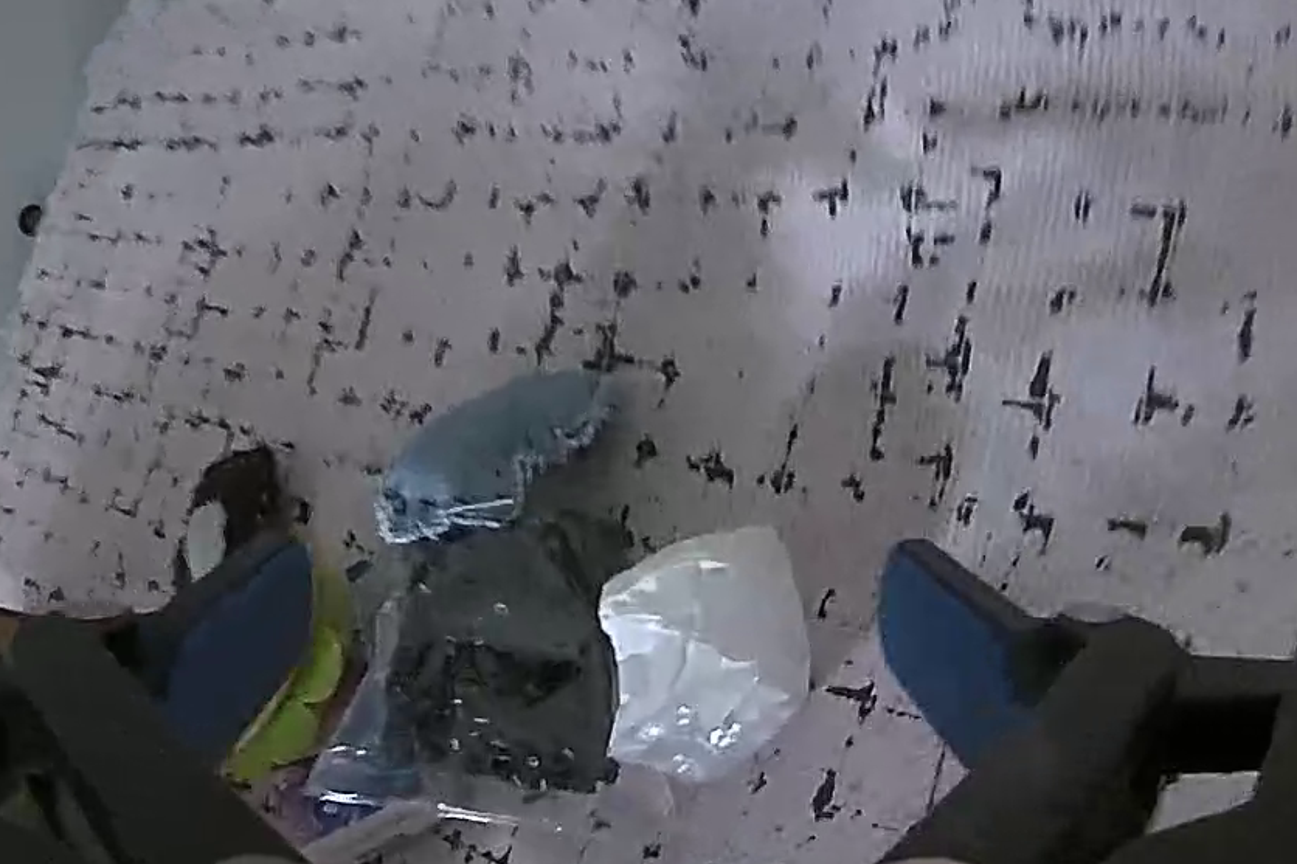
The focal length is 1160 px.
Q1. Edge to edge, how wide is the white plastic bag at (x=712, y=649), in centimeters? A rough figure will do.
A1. about 4 cm

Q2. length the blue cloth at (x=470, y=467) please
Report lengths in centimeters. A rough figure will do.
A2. about 6 cm

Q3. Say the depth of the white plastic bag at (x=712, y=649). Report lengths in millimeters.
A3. about 207 mm

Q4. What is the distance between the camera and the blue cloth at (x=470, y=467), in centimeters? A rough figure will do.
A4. about 25 cm

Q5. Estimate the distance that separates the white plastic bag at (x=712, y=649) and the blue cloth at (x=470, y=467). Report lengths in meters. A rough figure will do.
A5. about 0.07 m

